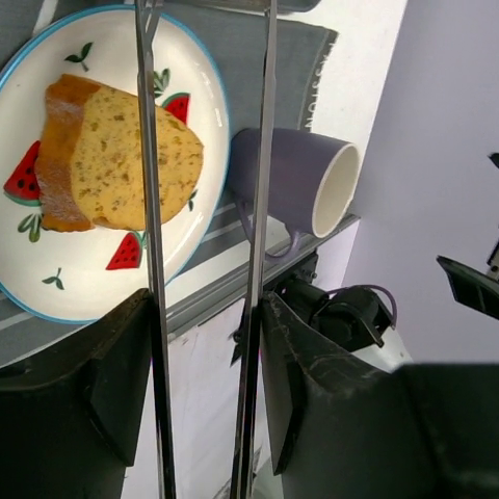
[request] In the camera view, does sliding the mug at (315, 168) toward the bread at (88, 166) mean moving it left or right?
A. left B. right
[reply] A
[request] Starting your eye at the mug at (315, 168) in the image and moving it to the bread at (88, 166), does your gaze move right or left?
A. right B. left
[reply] B
